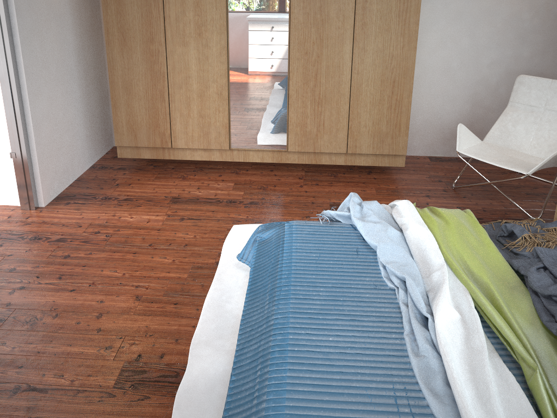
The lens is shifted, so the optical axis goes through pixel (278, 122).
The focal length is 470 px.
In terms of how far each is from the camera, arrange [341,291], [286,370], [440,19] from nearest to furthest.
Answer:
[286,370] < [341,291] < [440,19]

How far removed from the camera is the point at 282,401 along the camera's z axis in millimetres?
1376

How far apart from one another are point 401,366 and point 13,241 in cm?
227

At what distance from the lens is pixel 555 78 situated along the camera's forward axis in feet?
12.7

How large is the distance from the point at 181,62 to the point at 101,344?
1.97 meters

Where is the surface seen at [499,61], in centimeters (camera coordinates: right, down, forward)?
(179, -50, 385)

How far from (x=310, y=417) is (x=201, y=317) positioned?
0.92m

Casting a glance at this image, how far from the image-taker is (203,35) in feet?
10.9

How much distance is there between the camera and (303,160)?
3601 millimetres

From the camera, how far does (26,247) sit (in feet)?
8.79

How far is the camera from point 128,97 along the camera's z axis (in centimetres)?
350

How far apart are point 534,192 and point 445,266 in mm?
1966

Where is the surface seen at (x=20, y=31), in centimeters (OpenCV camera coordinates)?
(-154, -54, 283)

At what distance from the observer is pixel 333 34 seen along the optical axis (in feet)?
10.8

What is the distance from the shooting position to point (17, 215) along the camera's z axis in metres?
3.03

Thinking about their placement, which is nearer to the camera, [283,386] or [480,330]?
[283,386]

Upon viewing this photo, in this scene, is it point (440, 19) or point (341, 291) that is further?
point (440, 19)

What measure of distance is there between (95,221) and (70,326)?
38.0 inches

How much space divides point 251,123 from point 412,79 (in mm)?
1199

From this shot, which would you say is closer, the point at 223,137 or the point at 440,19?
the point at 223,137

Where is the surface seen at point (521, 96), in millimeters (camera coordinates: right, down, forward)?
(1804, -199, 3525)

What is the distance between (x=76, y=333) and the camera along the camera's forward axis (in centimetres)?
204

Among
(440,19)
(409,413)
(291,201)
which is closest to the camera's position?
(409,413)
